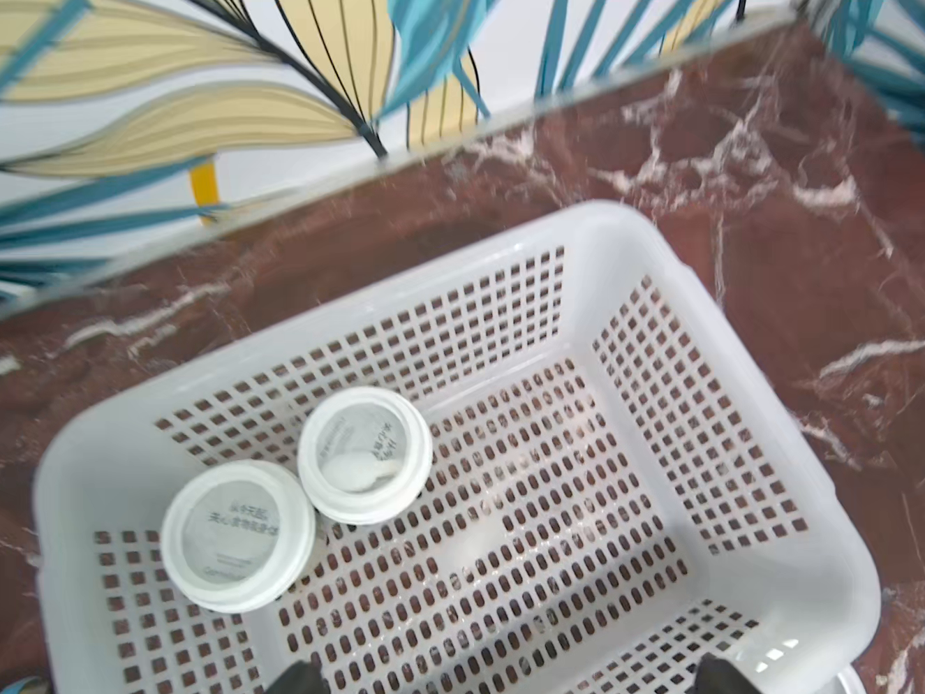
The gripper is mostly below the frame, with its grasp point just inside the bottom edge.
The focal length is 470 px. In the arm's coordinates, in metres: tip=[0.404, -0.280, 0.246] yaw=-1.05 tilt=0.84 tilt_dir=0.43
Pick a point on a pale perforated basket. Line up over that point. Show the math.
Pale perforated basket: pixel (626, 533)
Going straight down, the gripper lands at: (473, 627)
Offset right in the picture ≈ 0.105 m
Offset up in the picture ≈ 0.057 m
Picture right, in the arm's axes = (cos(yaw), sin(yaw)) = (cos(-1.05), sin(-1.05)) = (0.498, -0.867)
Picture up, in the arm's axes = (-sin(yaw), cos(yaw)) = (0.867, 0.498)
Move = offset right × picture right + offset up × picture up = 0.105 × (0.498, -0.867) + 0.057 × (0.867, 0.498) = (0.102, -0.063) m
Target = tip + move = (0.404, -0.280) + (0.102, -0.063) = (0.506, -0.343) m
Distance to move = √(0.102² + (-0.063)²) = 0.120 m
Lined up before the move (within 0.02 m)? 0.120 ≥ 0.02, so no
